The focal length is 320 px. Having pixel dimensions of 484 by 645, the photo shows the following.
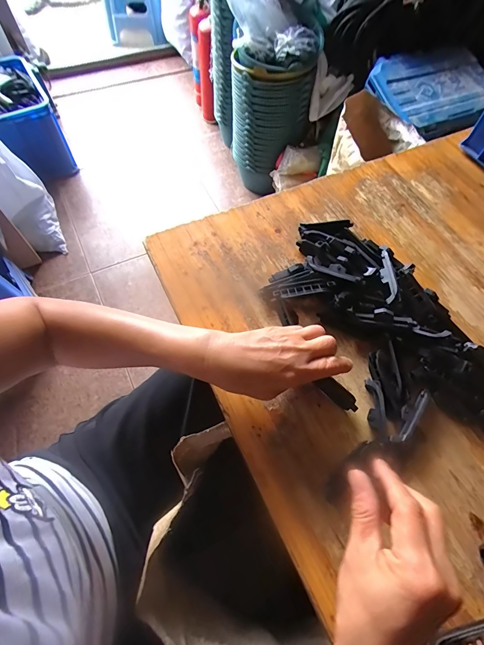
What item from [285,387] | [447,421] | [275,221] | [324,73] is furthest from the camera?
[324,73]

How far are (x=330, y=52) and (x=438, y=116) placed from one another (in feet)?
1.44

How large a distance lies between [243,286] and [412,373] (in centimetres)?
21.6

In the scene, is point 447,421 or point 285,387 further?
point 447,421

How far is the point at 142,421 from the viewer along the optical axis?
0.45 metres

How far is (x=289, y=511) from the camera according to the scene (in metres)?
0.29

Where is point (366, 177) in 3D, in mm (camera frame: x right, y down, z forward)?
(193, -224, 504)

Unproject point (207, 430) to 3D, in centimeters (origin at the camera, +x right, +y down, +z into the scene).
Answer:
(-4.4, 13.9, 41.4)

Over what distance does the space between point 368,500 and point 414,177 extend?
485mm

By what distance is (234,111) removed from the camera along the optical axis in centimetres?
124.0

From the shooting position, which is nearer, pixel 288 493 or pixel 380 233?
pixel 288 493

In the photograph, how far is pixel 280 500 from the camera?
295 millimetres

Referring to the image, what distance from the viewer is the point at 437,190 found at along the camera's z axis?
502 millimetres

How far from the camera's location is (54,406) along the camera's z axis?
1076 millimetres

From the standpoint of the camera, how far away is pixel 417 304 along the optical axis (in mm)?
378

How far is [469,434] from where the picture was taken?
13.11 inches

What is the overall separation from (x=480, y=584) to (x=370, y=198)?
1.517 feet

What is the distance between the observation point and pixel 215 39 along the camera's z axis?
1.27m

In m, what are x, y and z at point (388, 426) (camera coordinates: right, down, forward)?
(0.146, 0.103, 0.322)

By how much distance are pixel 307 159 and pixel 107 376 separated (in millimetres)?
1101

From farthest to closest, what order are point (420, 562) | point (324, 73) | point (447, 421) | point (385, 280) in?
1. point (324, 73)
2. point (385, 280)
3. point (447, 421)
4. point (420, 562)

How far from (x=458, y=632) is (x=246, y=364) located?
26.6 centimetres

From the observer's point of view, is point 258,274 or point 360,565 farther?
point 258,274
